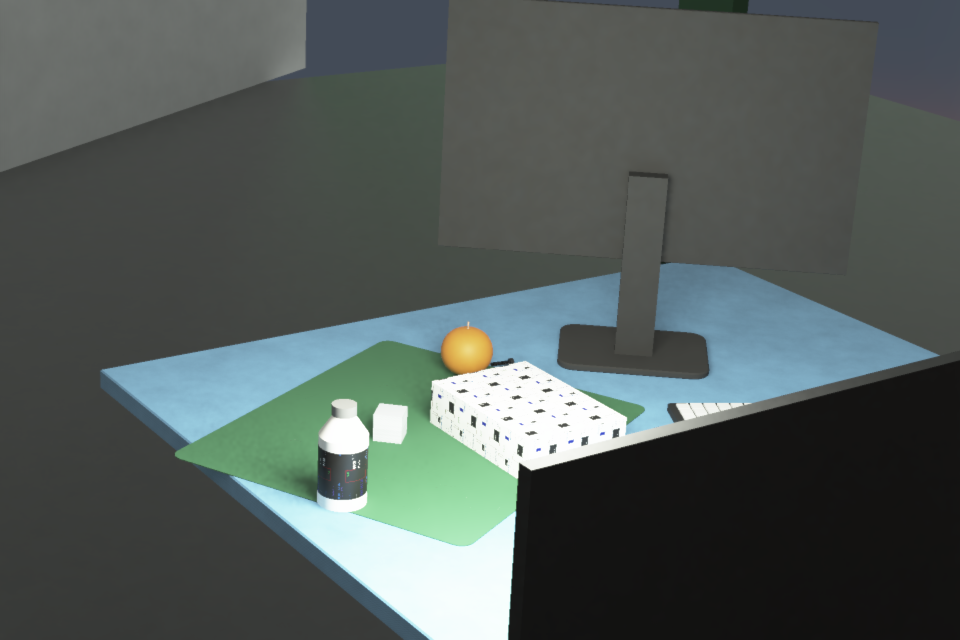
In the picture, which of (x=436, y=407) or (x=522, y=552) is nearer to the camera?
(x=522, y=552)

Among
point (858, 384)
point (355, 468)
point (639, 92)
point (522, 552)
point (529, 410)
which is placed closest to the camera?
point (522, 552)

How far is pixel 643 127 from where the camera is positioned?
8.319ft

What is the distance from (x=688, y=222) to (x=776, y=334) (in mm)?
295

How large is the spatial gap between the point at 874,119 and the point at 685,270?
4.37 meters

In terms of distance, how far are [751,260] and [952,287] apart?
2834 mm

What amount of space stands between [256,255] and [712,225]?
279.5 cm

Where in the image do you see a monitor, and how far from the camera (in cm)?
(652, 150), 254.6 cm

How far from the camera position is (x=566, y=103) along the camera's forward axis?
253.2cm

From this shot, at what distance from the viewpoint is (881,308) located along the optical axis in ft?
16.54

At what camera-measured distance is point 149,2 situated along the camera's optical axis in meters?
6.42

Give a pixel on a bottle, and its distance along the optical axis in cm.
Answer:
[342,459], 210.0 cm

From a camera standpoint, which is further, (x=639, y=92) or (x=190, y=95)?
(x=190, y=95)

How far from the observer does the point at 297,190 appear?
582.9cm

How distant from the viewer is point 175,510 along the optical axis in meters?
3.66

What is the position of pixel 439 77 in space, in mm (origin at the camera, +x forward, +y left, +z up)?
(7470, 168, 1008)

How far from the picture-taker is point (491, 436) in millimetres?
2265

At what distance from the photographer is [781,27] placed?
2.47 meters

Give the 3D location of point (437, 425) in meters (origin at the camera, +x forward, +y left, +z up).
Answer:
(2.368, 0.056, -0.139)
